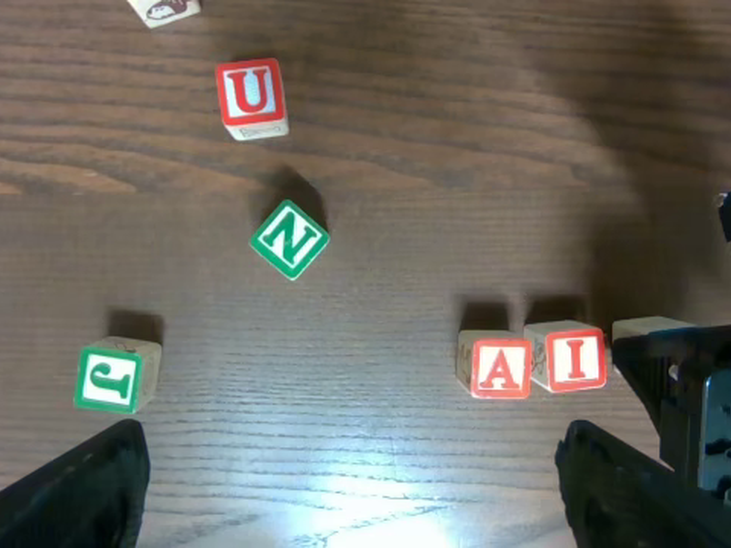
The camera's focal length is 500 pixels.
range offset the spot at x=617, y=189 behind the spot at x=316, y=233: 4.2 centimeters
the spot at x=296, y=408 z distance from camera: 27.4 centimeters
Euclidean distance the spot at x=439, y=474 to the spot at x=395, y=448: 3.0 centimeters
